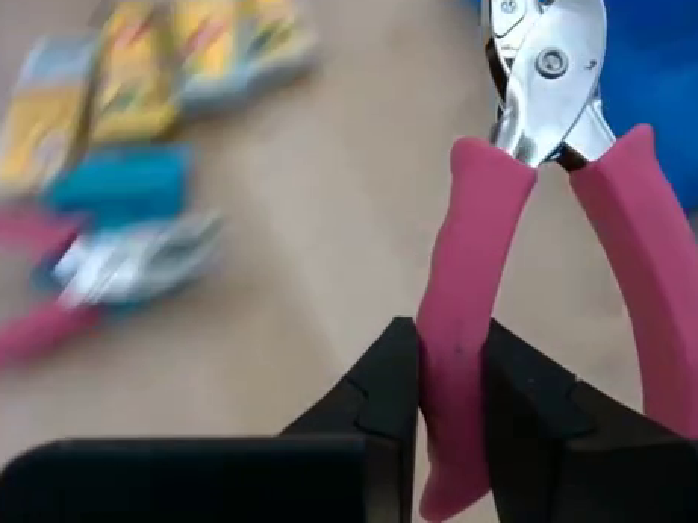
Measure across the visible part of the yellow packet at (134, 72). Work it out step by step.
Physical size ~ 3.6 cm
Endpoints: (100, 72), (167, 72)
Apparent size = 167 - 100 = 67 px
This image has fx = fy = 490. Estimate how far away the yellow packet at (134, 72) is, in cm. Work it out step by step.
Depth = focal length * physical size / apparent size = 490 * 3.6 / 67 = 26.3 cm
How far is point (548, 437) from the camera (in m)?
0.06
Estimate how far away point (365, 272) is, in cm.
22.6
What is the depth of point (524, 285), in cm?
22.4
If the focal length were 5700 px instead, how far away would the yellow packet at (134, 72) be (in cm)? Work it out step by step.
Depth = focal length * physical size / apparent size = 5700 * 3.6 / 67 = 306.3 cm
